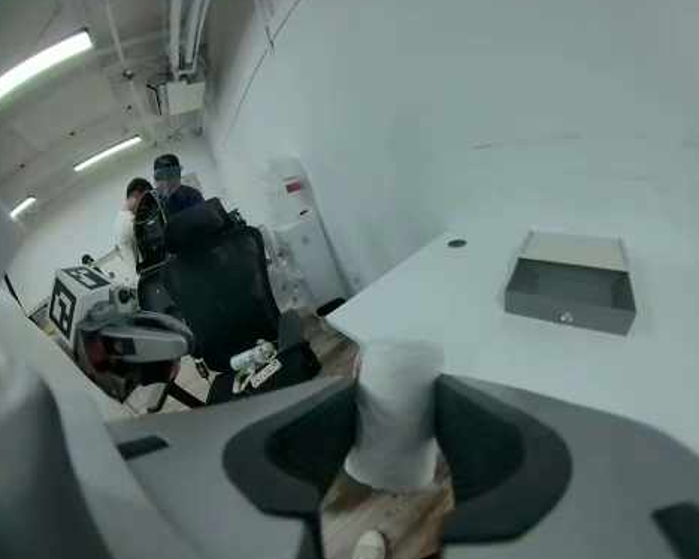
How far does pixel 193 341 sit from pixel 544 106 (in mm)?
1476

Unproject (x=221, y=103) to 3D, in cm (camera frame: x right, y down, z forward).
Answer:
(-164.2, -204.9, 220.5)

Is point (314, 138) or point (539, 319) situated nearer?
point (539, 319)

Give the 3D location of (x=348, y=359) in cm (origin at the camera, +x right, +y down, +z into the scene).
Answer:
(-1.4, 50.6, 140.8)

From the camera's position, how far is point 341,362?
1.409 metres

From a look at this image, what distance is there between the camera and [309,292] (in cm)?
166.9

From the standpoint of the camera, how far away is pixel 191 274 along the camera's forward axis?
88.8cm

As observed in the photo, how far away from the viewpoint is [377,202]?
3.410 ft

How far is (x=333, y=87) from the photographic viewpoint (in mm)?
878

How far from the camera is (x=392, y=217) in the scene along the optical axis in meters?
1.009

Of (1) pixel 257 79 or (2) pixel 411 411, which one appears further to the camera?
(1) pixel 257 79

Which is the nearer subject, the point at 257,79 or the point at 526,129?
the point at 526,129

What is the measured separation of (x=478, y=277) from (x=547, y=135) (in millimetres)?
434

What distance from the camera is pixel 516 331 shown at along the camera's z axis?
321 millimetres

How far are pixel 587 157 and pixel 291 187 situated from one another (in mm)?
1499

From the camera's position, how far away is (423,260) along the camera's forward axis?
0.668 meters

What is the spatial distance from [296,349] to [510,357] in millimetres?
560

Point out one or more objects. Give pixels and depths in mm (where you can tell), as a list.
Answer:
- box [572,284]: 324 mm
- person [168,187]
